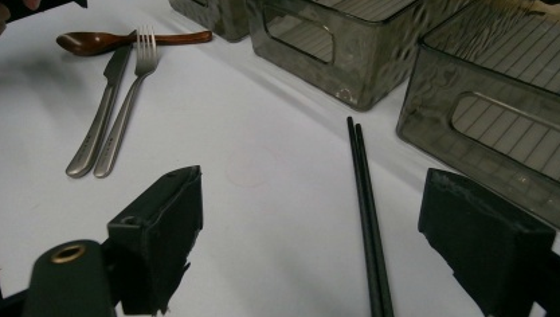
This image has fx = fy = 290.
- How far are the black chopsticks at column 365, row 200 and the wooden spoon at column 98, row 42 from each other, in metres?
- 0.349 m
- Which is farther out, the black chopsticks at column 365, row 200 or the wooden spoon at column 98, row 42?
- the wooden spoon
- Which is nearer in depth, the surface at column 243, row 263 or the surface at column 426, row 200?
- the surface at column 426, row 200
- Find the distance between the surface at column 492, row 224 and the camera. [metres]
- 0.068 m
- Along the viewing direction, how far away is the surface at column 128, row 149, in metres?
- 0.245 m
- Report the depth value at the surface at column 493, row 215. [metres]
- 0.068 m
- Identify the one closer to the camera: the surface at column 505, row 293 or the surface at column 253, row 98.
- the surface at column 505, row 293
